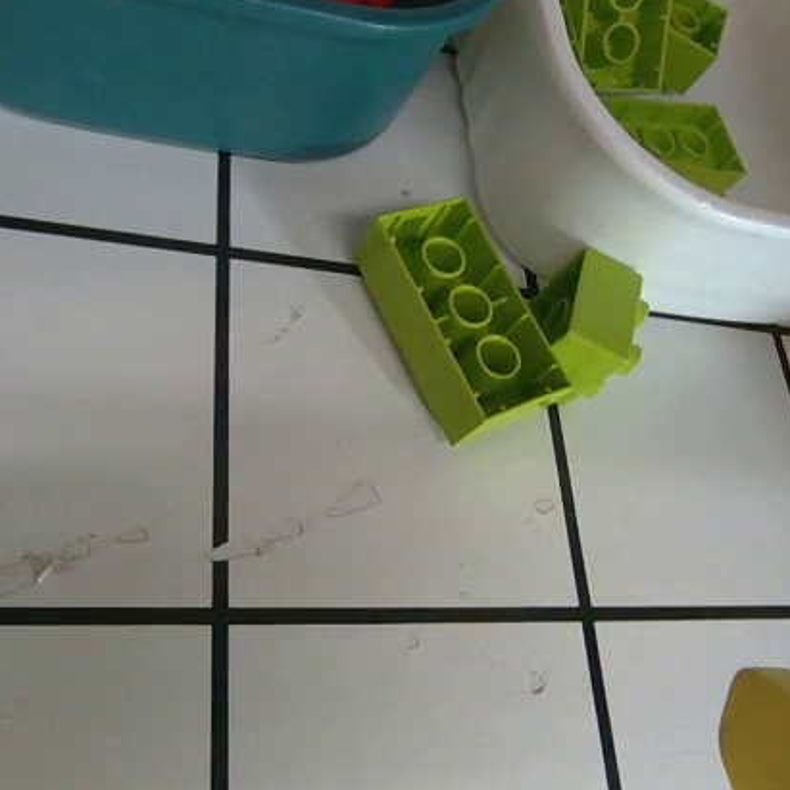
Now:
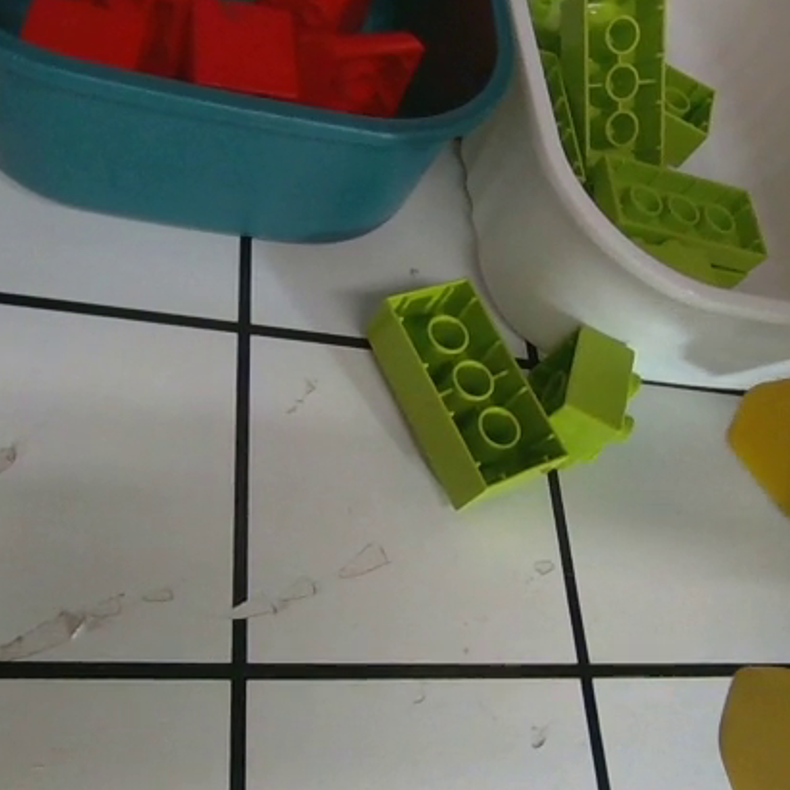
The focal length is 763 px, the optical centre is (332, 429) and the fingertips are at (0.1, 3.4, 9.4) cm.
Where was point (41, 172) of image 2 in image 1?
out of view
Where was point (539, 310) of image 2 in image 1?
[540, 233]
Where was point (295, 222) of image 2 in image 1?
[279, 133]
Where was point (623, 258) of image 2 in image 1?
[637, 169]
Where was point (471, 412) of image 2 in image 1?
[469, 340]
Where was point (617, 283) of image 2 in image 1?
[627, 199]
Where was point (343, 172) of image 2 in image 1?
[334, 72]
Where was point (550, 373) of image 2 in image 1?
[551, 302]
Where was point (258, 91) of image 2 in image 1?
out of view
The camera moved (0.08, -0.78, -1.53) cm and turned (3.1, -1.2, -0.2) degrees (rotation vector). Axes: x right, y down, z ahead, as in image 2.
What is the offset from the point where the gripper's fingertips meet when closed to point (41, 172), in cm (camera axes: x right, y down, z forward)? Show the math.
In image 1: out of view, so can't triangulate
Depth ≈ 21.1 cm
Right of the camera = (x − centre x) × depth / focal length = (41 − 332) × 21.1 / 763 = -8.0 cm
Down from the camera = (y − centre y) × depth / focal length = (172 − 429) × 21.1 / 763 = -7.1 cm
From the fingertips = (right, down, depth) − fingertips = (-8.0, -7.1, 21.1) − (0.1, 3.4, 9.4) = (-8.1, -10.5, 11.7) cm
Would the fingertips close on that exact spot? no
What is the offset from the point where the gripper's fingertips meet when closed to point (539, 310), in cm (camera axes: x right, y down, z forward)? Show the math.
In image 1: (540, 233)
Lens distortion: small
Without the rotation = (540, 233) rotated by (-3.1, 1.2, 0.2) degrees = (555, 276)
Parallax in y = 276 − 310 = -34 px
Pixels from centre = 276 − 429 = -153 px
Depth = (focal length × move down − pixels from centre × move ahead) / parallax = (763 × (-0.78) − (-153) × (-1.53)) / (-34) = (-595.14 − 234.09) / (-34) = -829.23 / (-34) = 24.4 cm
Right of the camera = (x − centre x) × depth / focal length = (539 − 332) × 24.4 / 763 = 6.6 cm
Down from the camera = (y − centre y) × depth / focal length = (310 − 429) × 24.4 / 763 = -3.8 cm
From the fingertips = (right, down, depth) − fingertips = (6.6, -3.8, 24.4) − (0.1, 3.4, 9.4) = (6.5, -7.2, 15.0) cm
Would the fingertips close on that exact spot? no
